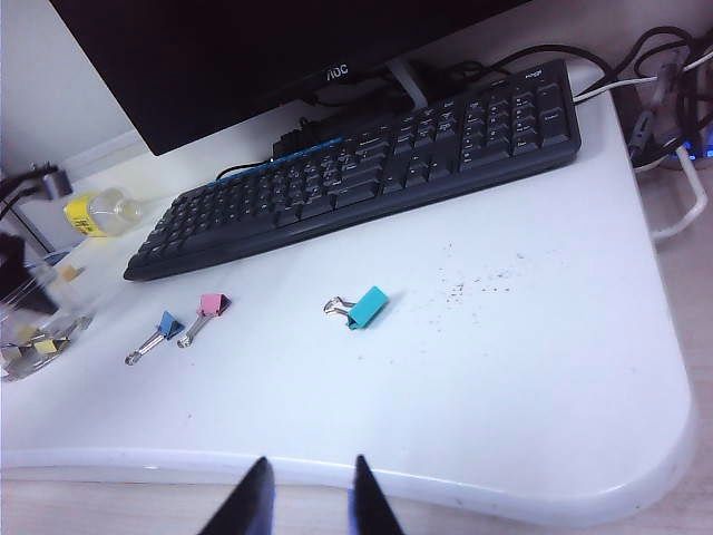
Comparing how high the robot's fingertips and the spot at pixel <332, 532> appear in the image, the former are higher.
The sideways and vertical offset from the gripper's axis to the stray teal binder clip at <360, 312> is 0.4 cm right and 9.5 cm down.
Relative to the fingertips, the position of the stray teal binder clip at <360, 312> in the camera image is higher.
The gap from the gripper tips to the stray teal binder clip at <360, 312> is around 19.9 cm.
